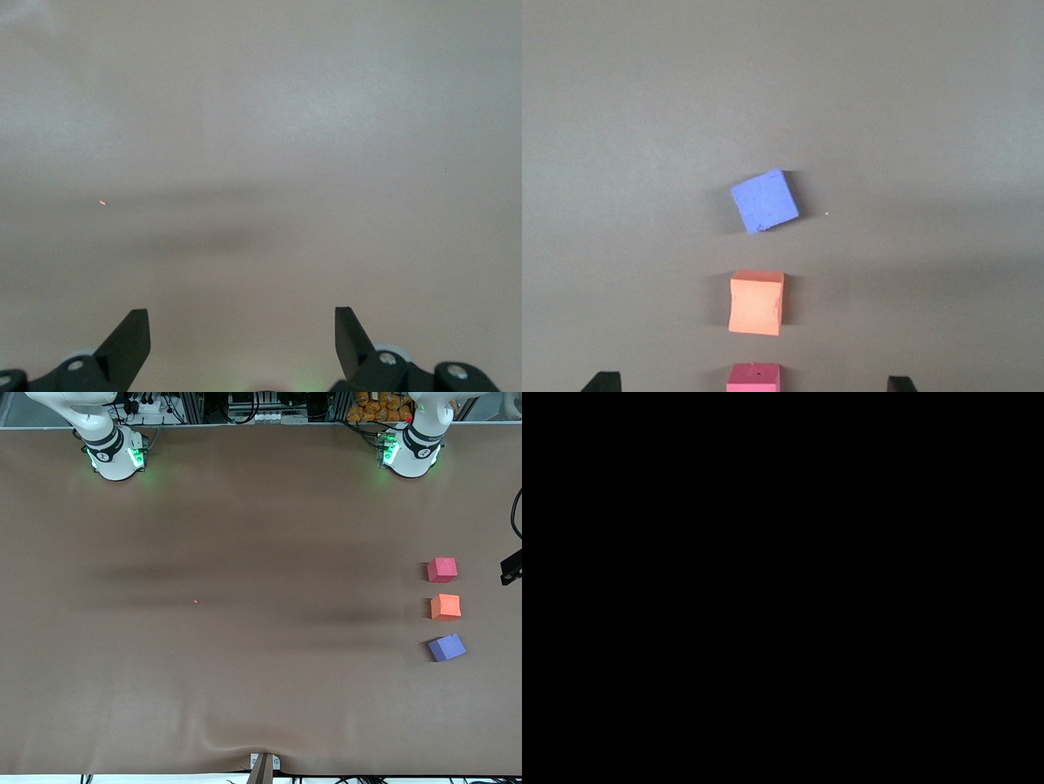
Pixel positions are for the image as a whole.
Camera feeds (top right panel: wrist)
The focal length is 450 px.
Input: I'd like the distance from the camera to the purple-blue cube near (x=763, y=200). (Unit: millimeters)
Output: ~510 mm
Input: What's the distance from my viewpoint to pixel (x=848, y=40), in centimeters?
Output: ~55.9 cm
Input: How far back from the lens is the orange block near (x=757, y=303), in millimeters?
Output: ~512 mm
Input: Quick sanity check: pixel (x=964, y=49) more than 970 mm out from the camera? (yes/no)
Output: no
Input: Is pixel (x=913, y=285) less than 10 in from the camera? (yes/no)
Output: no
